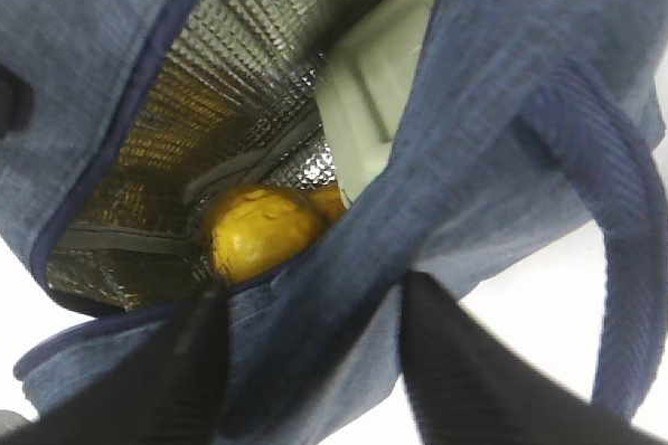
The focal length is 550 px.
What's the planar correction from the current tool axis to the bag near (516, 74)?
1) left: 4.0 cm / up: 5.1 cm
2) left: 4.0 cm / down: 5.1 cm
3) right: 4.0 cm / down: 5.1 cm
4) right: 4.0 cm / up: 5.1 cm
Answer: 4) right: 4.0 cm / up: 5.1 cm
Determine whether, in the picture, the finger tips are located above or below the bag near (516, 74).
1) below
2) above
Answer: 1) below
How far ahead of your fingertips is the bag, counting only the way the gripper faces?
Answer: 0.9 cm
